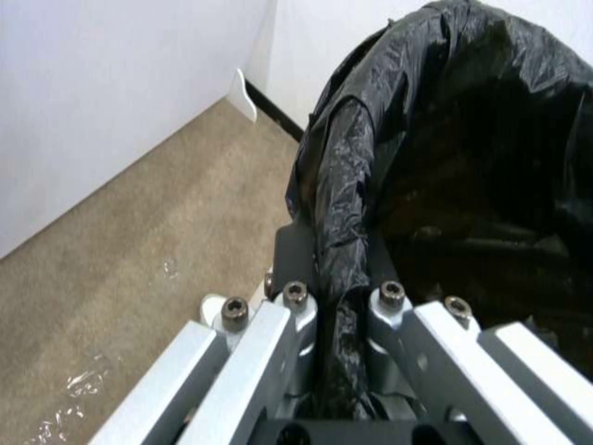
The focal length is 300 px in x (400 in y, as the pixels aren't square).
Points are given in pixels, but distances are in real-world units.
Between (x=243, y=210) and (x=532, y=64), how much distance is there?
814mm

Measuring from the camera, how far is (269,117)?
1289 mm

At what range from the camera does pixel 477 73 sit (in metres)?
0.149

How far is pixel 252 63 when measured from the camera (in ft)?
4.037

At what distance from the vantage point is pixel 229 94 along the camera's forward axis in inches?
46.24

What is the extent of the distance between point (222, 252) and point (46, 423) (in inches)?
16.56

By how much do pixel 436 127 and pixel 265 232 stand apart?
2.523 ft

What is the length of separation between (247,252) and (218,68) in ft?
1.582

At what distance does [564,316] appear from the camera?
0.604 ft

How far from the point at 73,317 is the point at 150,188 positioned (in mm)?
306

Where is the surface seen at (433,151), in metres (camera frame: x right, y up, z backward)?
(0.079, 0.030, -0.172)

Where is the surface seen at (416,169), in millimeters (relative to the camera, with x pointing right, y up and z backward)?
(71, 23, -178)

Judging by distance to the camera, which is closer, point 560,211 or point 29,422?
point 560,211

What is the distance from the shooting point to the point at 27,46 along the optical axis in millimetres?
379

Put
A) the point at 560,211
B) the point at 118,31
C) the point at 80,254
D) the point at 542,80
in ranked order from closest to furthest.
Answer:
the point at 542,80 → the point at 560,211 → the point at 118,31 → the point at 80,254

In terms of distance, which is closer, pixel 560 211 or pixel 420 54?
pixel 420 54

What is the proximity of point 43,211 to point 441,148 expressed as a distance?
0.672m

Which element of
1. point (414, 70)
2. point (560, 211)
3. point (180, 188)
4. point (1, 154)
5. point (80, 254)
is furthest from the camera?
point (180, 188)

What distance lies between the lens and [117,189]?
28.28 inches

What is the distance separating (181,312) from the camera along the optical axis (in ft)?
2.126

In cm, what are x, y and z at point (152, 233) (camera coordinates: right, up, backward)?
(-33.9, -2.4, -70.8)

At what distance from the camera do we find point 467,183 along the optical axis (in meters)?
0.183
